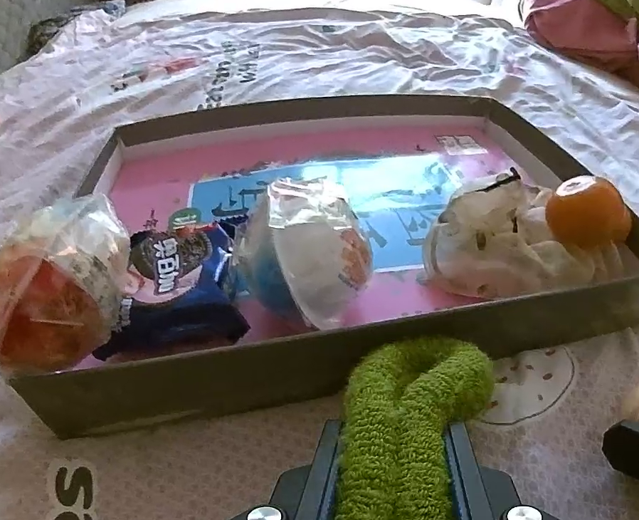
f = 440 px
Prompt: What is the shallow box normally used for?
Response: Holding or storing things

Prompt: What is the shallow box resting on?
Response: A patterned bedsheet

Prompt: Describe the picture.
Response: A gripper holding a folded green fuzzy cloth faces a shallow box on a patterned sheet, with a dark blue snack packet, plastic-wrapped items, a pale bag and a round orange item in it.

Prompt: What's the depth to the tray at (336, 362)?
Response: ~0.147 meters

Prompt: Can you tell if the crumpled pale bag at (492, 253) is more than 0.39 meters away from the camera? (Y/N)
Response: N

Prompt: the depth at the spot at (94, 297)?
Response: ~0.132 meters

